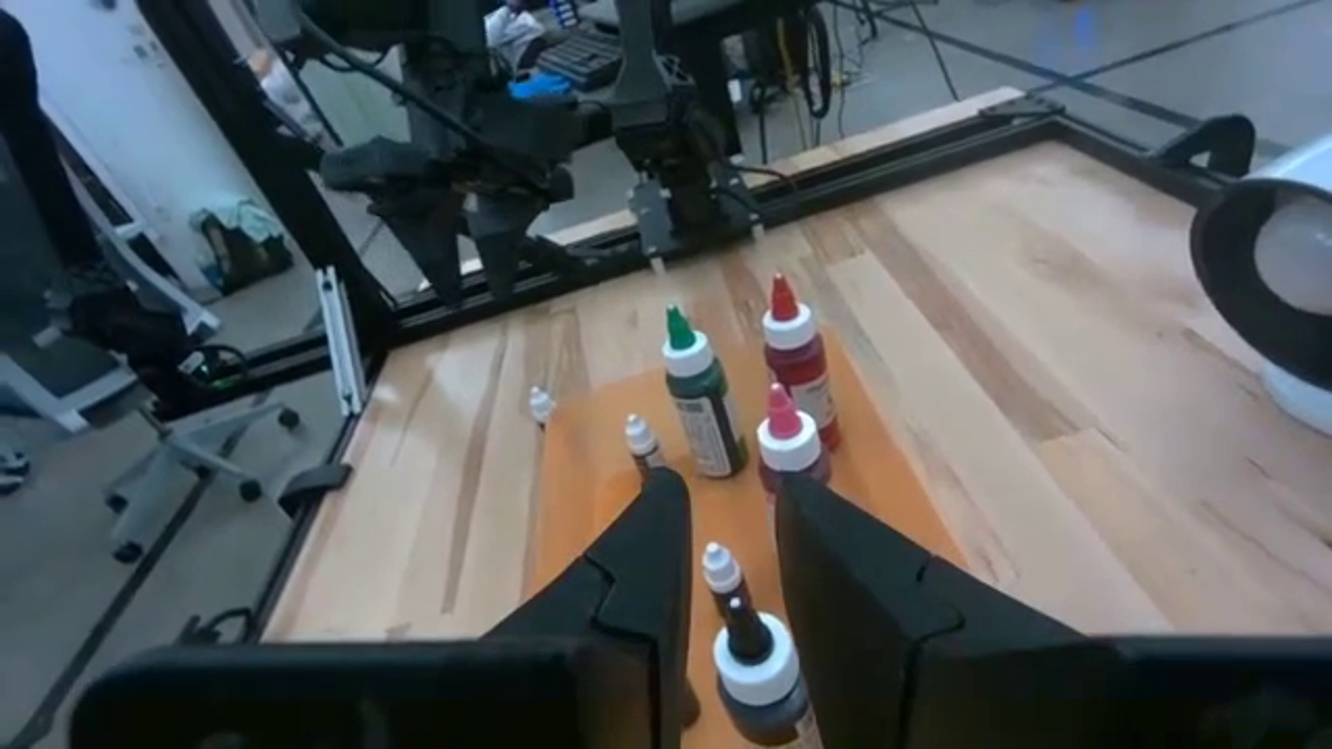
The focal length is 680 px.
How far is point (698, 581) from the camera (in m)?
0.376
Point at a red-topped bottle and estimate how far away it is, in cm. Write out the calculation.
Location: (793, 342)
Endpoints: (770, 370), (825, 356)
Size in the image = √((825 − 770)² + (370 − 356)²) = 57 px
Physical size ≈ 3.2 cm
Distance from the camera = focal length × physical size ÷ size in the image = 680 × 3.2 ÷ 57 = 38.2 cm
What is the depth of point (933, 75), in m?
3.386
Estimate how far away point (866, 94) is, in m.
3.439
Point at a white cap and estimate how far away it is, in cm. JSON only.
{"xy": [760, 683], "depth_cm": 22.2}
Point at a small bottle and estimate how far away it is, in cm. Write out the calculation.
Location: (696, 377)
Endpoints: (674, 400), (727, 381)
Size in the image = √((727 − 674)² + (400 − 381)²) = 56 px
Physical size ≈ 3.3 cm
Distance from the camera = focal length × physical size ÷ size in the image = 680 × 3.3 ÷ 56 = 40.1 cm
